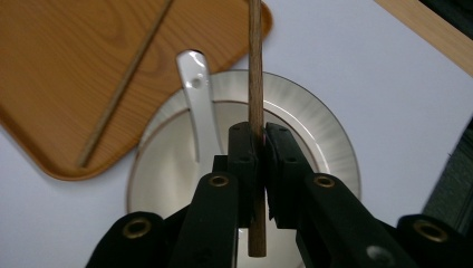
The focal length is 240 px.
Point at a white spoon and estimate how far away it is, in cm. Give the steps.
Pixel: (196, 101)
Edges: (190, 113), (212, 109)
Span in the image = √((212 - 190)² + (113 - 109)²) = 22 px
Real span ≈ 1.4 cm
Distance = focal length × real span / span in the image = 240 × 1.4 / 22 = 15.3 cm
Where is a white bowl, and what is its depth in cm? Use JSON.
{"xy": [312, 120], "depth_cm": 22.2}
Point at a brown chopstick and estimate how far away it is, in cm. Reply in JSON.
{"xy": [256, 61], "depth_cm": 11.4}
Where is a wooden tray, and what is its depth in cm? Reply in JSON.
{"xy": [50, 67], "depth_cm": 22.0}
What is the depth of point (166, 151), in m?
0.15
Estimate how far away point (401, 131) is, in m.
0.26
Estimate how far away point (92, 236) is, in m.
0.19
